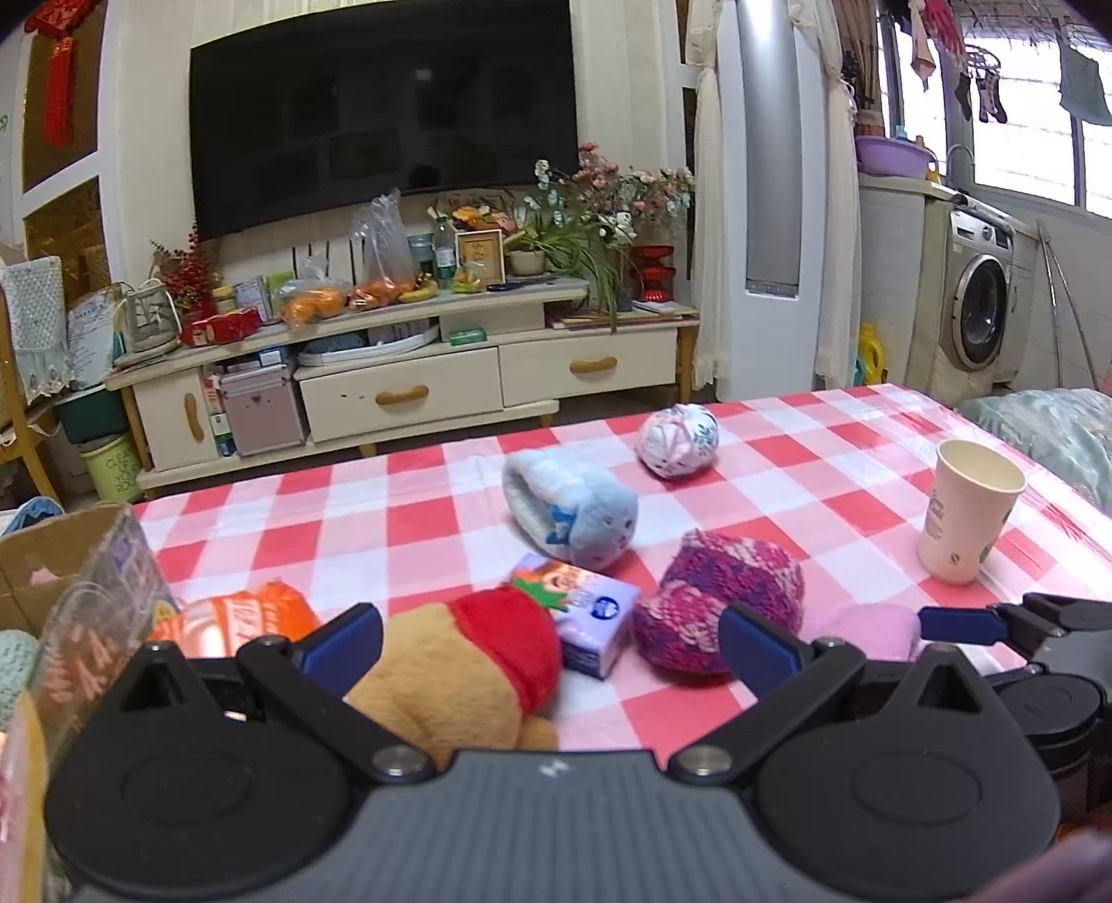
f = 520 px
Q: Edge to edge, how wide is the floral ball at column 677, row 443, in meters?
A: 0.067 meters
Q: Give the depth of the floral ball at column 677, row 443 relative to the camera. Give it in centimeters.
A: 37.4 centimeters
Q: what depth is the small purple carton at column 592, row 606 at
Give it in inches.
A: 9.6 inches
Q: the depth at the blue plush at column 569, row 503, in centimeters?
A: 28.8 centimeters
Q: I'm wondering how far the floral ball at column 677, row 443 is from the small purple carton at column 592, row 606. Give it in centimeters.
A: 17.4 centimeters
